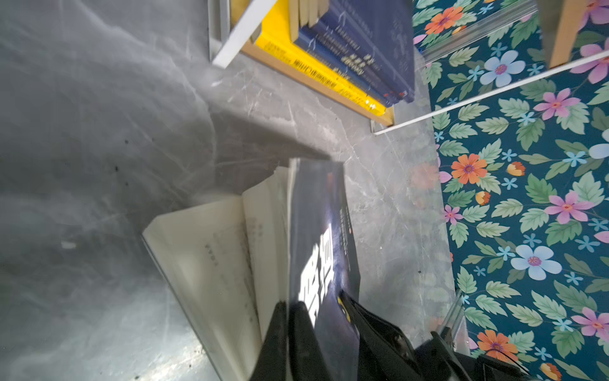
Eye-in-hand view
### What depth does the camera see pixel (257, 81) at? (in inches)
Maybe 7.9 inches.

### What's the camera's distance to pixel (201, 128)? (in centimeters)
Close to 16.0 centimeters.

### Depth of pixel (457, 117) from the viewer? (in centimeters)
Close to 69.0 centimeters.

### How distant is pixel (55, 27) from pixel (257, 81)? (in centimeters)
My estimate is 12.8 centimeters.

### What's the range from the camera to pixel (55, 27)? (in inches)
About 4.4 inches from the camera.

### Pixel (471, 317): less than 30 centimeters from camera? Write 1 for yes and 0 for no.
0

